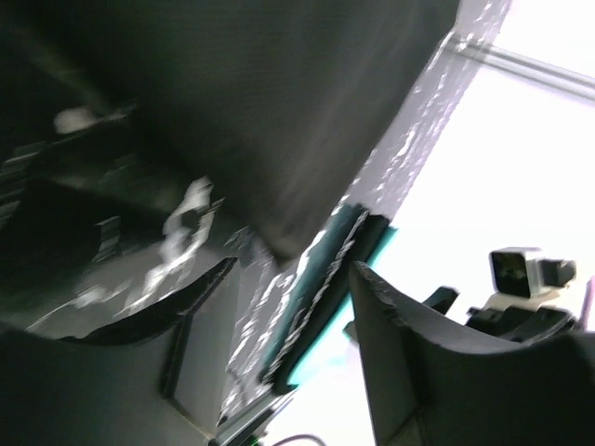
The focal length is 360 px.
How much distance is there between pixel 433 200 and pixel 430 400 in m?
0.693

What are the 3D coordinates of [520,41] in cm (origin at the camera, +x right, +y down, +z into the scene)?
(41.1, -34.4, 66.6)

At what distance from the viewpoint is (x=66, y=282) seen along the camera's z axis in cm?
10.4

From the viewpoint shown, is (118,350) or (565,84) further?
(565,84)

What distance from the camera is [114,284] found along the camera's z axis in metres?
0.121

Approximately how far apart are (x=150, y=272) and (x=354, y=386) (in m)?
0.682

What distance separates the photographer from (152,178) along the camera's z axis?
113 millimetres

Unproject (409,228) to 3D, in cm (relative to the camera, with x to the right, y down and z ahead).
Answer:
(21.7, 0.3, 71.1)

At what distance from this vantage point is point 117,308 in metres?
0.129

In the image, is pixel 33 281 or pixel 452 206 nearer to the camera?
pixel 33 281

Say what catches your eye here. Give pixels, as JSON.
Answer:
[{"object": "black shirt", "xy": [279, 111]}]

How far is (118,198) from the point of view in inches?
4.12

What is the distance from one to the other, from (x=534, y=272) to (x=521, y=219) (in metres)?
0.428

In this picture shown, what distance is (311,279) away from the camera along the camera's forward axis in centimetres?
35.8

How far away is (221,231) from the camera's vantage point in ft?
0.540

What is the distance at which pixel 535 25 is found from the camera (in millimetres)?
618

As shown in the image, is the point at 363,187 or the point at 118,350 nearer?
the point at 118,350

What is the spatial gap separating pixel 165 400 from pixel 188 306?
31 millimetres
